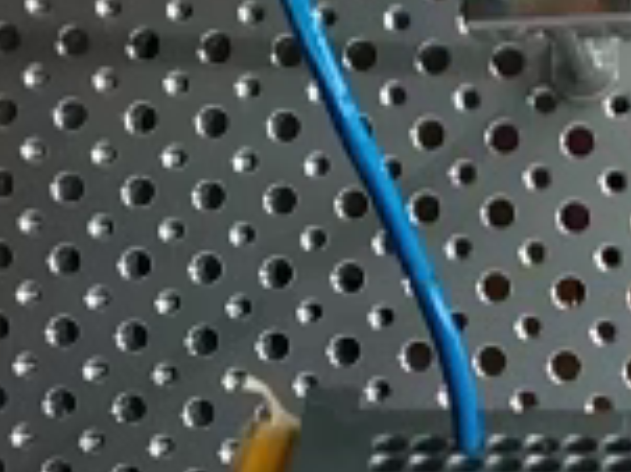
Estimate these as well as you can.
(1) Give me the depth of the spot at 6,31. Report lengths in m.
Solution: 0.362m
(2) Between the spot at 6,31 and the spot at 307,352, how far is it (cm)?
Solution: 12.1cm
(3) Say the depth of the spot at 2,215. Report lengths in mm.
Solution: 361mm
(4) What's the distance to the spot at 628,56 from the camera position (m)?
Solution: 0.319m
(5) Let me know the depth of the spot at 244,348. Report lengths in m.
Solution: 0.348m
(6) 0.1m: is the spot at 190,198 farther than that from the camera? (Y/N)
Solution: Y
